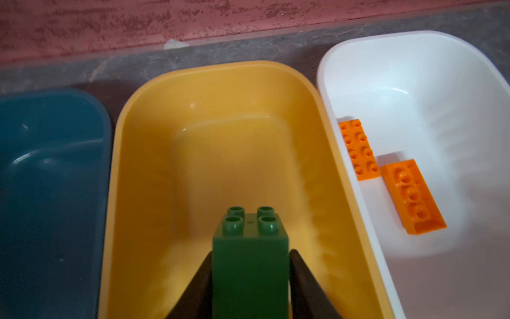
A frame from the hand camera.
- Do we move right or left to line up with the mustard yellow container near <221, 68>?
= left
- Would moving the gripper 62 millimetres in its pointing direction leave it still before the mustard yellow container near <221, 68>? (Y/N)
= Y.
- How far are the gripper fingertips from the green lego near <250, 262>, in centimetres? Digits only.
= 2.5
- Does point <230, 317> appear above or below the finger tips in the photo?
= Below.
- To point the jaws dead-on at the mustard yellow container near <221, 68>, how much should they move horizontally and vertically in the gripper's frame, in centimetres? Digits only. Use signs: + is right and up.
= -2.6, 8.2
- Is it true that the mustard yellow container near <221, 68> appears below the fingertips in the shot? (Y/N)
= N.
